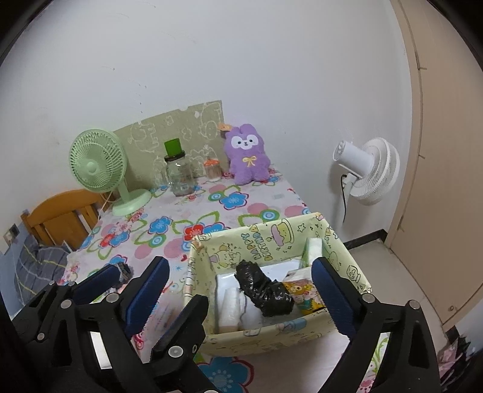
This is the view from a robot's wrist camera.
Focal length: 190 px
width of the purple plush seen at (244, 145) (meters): 0.12
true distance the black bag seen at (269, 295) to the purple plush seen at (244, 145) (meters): 0.48
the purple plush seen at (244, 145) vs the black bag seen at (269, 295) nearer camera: black bag
